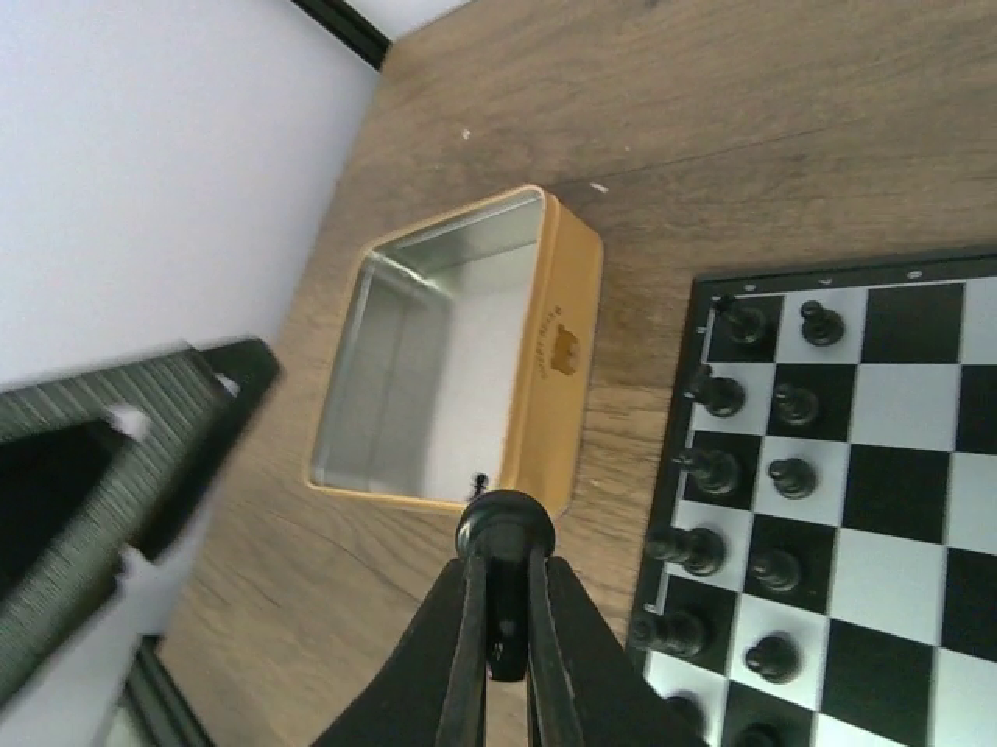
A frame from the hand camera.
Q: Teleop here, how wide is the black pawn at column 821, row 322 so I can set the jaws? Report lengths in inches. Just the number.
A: 0.6
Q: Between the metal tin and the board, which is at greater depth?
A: metal tin
